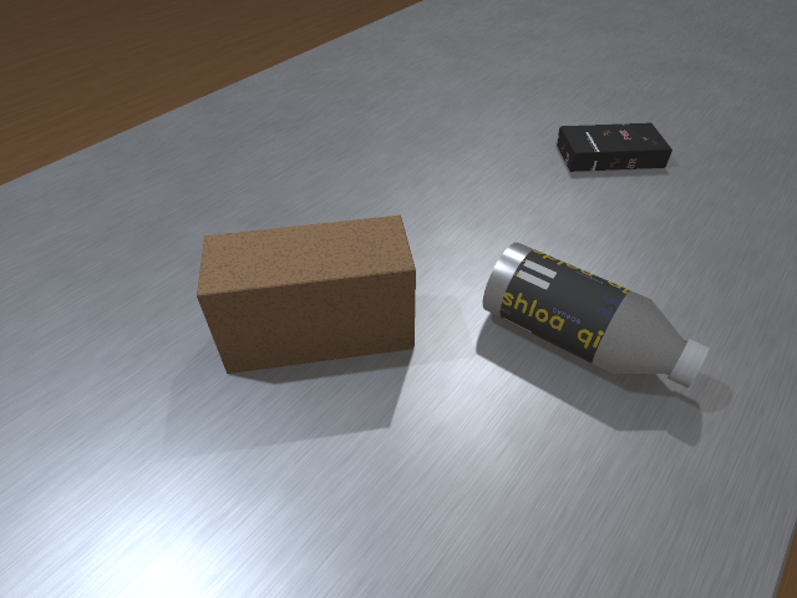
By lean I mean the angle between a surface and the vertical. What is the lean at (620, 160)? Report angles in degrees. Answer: approximately 0 deg
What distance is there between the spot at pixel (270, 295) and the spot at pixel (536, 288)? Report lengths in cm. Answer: approximately 18.0 centimetres
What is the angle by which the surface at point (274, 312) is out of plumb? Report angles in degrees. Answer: approximately 0 deg
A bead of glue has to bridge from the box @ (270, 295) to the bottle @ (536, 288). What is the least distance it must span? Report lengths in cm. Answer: approximately 5.4 centimetres
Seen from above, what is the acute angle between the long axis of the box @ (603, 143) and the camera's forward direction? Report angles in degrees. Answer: approximately 87 deg
